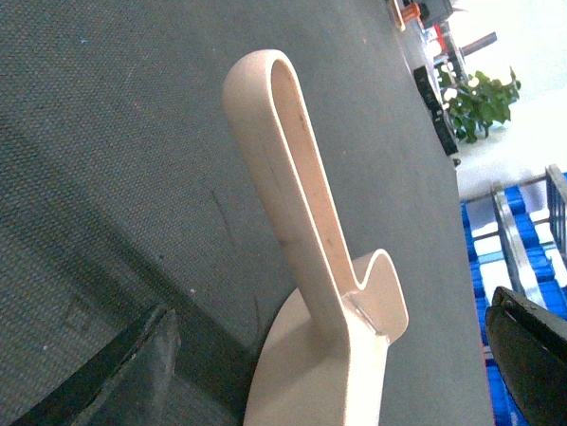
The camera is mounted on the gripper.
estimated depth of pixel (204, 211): 21 centimetres.
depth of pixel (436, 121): 129 centimetres.
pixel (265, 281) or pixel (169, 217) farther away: Pixel (265, 281).
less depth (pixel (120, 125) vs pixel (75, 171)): Pixel (75, 171).
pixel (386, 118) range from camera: 69 centimetres.
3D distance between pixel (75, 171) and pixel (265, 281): 12 centimetres.
